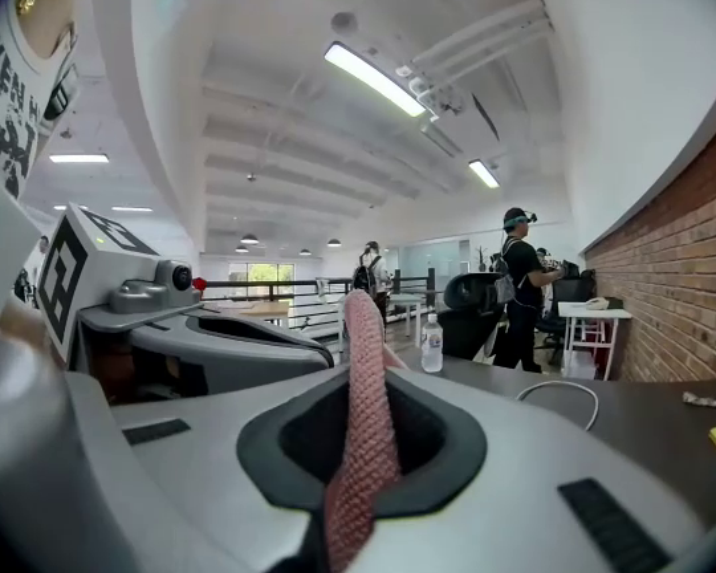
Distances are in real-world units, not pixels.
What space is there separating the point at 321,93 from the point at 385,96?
3.437 ft

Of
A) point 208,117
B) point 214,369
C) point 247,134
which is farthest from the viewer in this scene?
point 247,134

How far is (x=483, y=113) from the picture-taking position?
1594 mm

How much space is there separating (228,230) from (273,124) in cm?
370.1

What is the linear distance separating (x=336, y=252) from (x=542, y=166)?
572.1cm

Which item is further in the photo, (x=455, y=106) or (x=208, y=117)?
(x=208, y=117)

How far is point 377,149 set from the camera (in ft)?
10.508

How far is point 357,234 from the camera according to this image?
5.990m

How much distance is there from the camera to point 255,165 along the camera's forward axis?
140.28 inches

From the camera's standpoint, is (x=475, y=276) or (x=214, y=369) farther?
(x=475, y=276)

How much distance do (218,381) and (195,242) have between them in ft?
21.803

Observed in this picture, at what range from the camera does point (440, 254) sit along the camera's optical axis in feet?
17.524

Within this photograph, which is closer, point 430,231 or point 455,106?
point 455,106

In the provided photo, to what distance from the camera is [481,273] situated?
78.6 centimetres

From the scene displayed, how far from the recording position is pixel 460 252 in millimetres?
5075

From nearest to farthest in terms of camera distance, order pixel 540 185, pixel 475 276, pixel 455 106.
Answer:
1. pixel 475 276
2. pixel 455 106
3. pixel 540 185

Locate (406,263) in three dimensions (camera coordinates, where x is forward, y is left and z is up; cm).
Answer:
(581.3, -144.6, 68.4)

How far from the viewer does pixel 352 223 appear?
5.999m

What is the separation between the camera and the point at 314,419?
0.067 meters

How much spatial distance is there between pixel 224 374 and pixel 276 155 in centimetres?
454.7

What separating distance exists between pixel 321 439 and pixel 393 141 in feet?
13.453

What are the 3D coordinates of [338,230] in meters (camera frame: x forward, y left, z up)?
(6.013, 0.608, 1.743)

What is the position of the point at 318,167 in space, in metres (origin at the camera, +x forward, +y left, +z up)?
(4.015, 0.913, 2.663)
